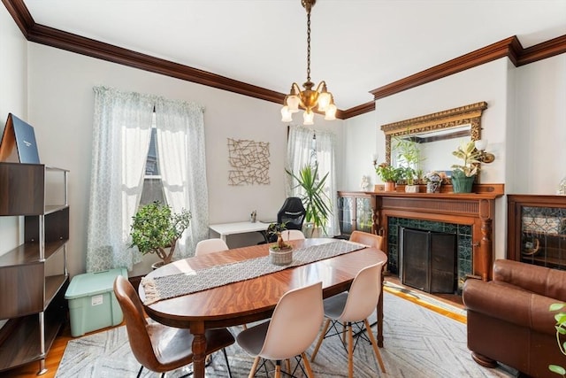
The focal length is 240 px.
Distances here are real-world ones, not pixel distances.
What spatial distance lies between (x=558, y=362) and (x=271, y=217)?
3235mm

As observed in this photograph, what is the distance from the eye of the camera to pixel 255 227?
332 centimetres

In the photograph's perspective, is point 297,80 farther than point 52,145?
Yes

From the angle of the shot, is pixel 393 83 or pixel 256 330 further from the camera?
pixel 393 83

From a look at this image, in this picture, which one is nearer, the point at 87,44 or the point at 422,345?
the point at 422,345

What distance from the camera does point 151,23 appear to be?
7.64 feet

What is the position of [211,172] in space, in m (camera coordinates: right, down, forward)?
(-1.02, -0.24, 3.48)

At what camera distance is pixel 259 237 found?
156 inches

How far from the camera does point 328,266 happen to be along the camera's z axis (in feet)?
5.98

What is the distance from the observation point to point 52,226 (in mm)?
2393

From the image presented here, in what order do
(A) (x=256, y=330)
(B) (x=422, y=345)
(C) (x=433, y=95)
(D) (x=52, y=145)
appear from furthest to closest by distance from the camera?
(C) (x=433, y=95), (D) (x=52, y=145), (B) (x=422, y=345), (A) (x=256, y=330)

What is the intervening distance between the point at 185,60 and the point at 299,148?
216cm

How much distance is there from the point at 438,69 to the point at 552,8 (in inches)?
43.2

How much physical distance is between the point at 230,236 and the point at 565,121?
4.17 m

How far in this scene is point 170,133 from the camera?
310 centimetres

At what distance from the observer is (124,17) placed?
2.25 meters

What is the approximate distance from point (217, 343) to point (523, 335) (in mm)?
1980

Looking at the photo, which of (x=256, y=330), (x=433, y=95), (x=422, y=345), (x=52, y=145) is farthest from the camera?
(x=433, y=95)

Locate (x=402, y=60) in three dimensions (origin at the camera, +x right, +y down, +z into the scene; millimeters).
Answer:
(1493, -1597, 3041)

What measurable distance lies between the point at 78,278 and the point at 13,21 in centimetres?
236

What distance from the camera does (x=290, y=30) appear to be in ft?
7.88

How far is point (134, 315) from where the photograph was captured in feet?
3.74

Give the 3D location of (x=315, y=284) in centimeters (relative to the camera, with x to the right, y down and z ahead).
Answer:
(17, 49, 126)
